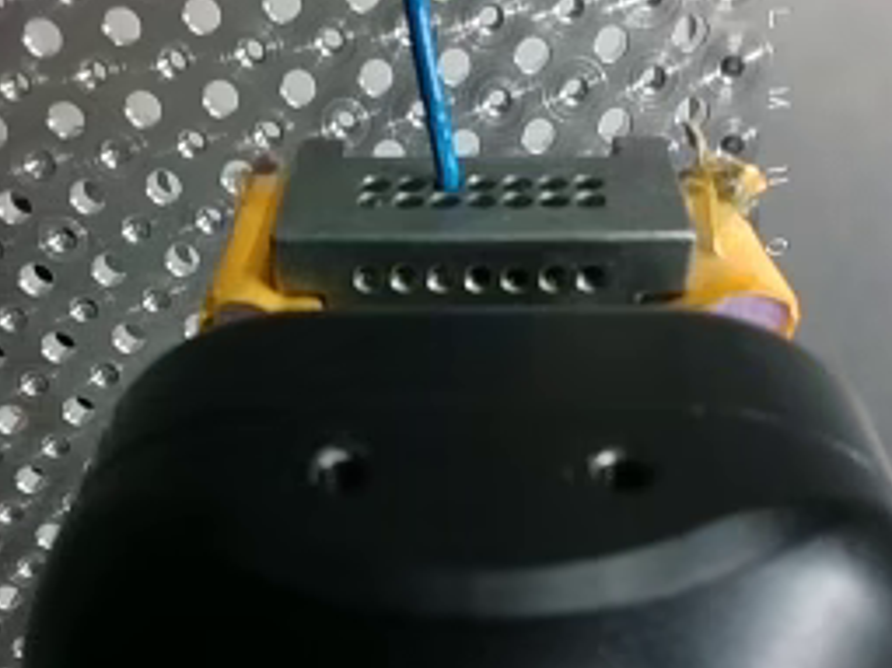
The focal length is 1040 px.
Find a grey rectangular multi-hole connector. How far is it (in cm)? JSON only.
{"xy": [561, 229], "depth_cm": 12.7}
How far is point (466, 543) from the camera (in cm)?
6.9
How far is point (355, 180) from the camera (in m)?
0.135
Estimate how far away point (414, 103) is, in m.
0.274
